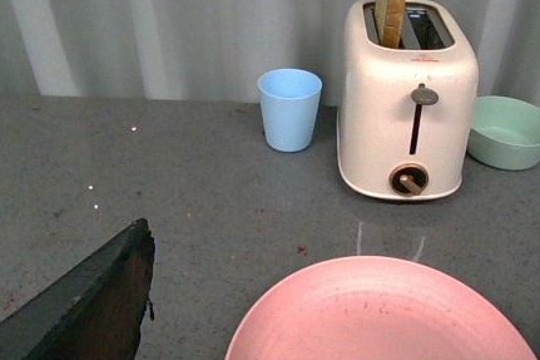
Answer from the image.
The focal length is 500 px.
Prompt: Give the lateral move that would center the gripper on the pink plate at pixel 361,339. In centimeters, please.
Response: Right: 3.1 cm

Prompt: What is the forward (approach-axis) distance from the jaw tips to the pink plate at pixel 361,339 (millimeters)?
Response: 190 mm

